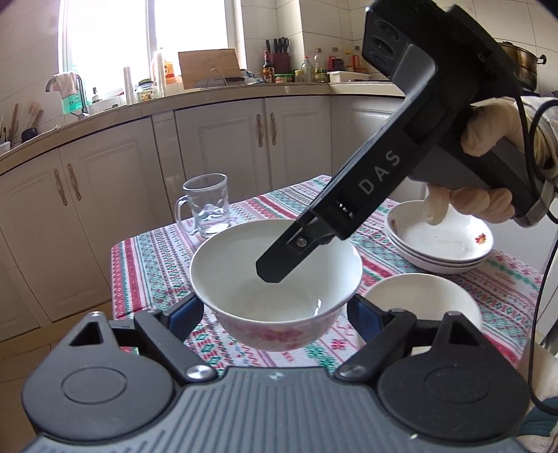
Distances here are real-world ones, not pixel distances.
How far is the spot at pixel (221,34) from the spot at pixel (255,355)? A rough figure will do. Don't use digits.
=> One thousand seven hundred thirty-three millimetres
Compared with the spot at pixel (230,40), is the spot at pixel (255,355) farther from the camera?
=> No
From this vantage point, how far off is the spot at pixel (482,320)? A rough figure will do. Don't use digits.
=> Two hundred thirty-one millimetres
I need to know if the spot at pixel (400,97) is closer than 2000 millimetres to the camera.
=> Yes
If I'm looking through this camera, how far away is the spot at pixel (96,105)? A rough figure will do. Don't use digits.
=> Nine hundred seventy-nine millimetres
Compute the depth of the spot at pixel (221,34) in camera coordinates. A rough figure will do. Don't use digits.
=> One thousand two hundred forty-seven millimetres
